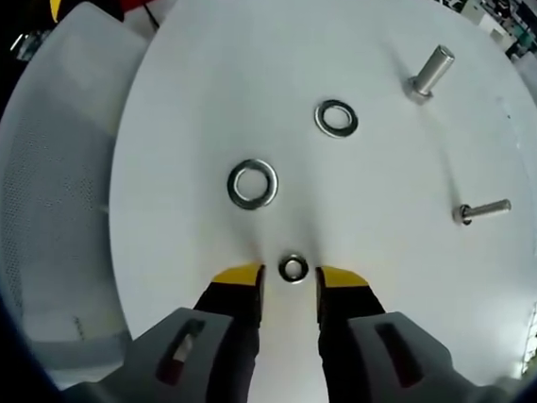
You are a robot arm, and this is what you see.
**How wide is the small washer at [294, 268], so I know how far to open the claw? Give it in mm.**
I'd estimate 19 mm.

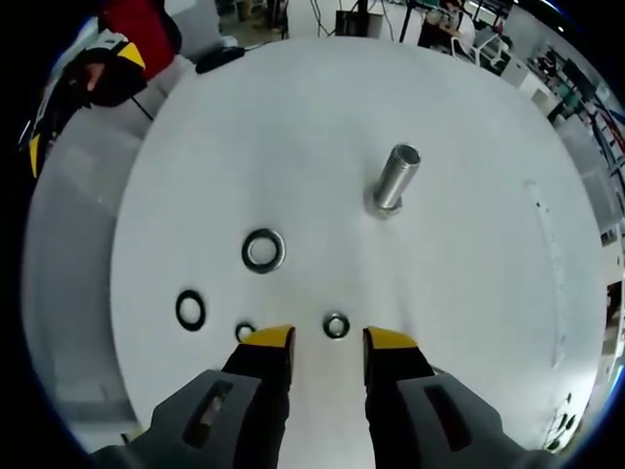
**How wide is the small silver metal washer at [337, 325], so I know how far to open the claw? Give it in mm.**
I'd estimate 20 mm.

